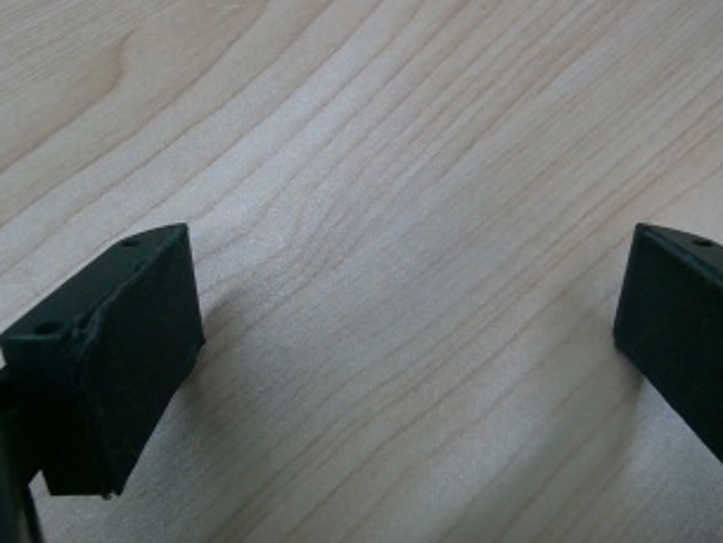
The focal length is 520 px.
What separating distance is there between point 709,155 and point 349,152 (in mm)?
84

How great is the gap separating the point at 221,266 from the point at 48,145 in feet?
0.17

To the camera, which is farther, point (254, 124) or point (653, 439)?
point (254, 124)

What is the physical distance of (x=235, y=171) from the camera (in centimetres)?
11.7

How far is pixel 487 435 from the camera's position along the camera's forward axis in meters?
0.09

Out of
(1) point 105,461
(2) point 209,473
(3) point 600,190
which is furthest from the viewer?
(3) point 600,190

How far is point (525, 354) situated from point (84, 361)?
7.6cm

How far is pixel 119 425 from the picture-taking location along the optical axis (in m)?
0.07

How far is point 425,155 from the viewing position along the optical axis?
0.12 metres

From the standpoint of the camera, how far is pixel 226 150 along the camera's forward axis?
4.68 inches

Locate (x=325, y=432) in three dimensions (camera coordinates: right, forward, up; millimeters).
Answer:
(-6, 95, -30)

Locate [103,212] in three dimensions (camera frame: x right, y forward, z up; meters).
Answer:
(-0.056, 0.113, 0.013)

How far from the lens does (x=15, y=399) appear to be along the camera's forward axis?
63mm

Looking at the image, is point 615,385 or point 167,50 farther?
point 167,50

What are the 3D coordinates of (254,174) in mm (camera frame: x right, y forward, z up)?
(-24, 116, 22)

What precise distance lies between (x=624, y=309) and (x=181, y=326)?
8.0 cm

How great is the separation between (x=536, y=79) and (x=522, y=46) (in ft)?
0.04

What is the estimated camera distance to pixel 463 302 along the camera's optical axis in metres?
0.10

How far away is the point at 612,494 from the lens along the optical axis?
90mm

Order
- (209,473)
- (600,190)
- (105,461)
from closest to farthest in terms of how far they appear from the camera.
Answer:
(105,461)
(209,473)
(600,190)

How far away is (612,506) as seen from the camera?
0.09m

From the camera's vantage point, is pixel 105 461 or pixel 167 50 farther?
pixel 167 50

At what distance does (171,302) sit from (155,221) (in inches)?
1.38
